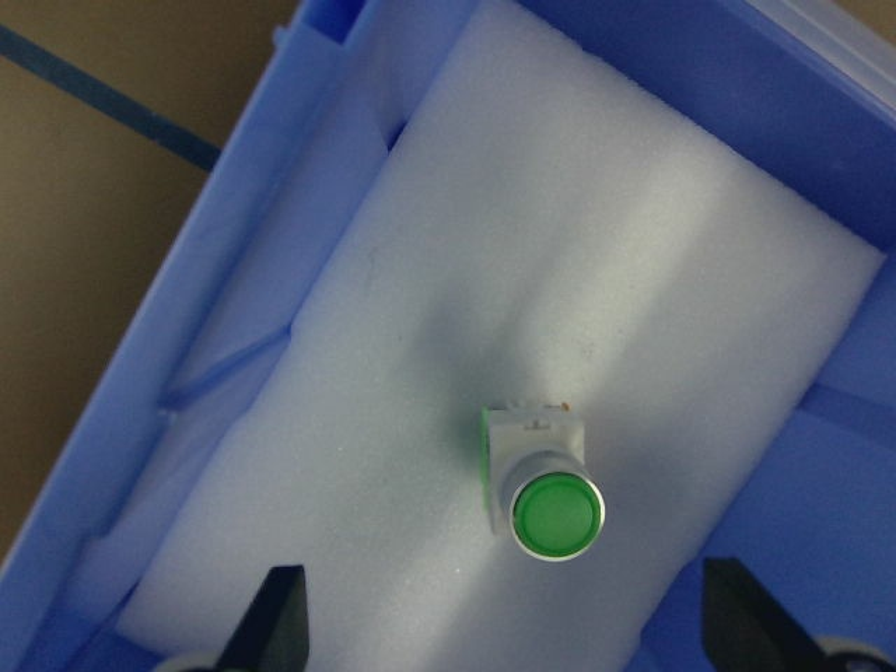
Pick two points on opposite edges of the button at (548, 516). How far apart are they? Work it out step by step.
True size ≈ 2.8 cm
Edge pixels: (513, 516), (602, 516)
Size in the image = 602 - 513 = 89 px
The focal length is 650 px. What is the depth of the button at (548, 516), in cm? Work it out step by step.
Depth = focal length × true size / size in the image = 650 × 2.8 / 89 = 20.4 cm
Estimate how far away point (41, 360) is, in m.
0.250
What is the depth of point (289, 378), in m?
0.258
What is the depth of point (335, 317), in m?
0.255
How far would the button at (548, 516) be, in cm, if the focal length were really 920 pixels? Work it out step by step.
Depth = focal length × true size / size in the image = 920 × 2.8 / 89 = 28.9 cm
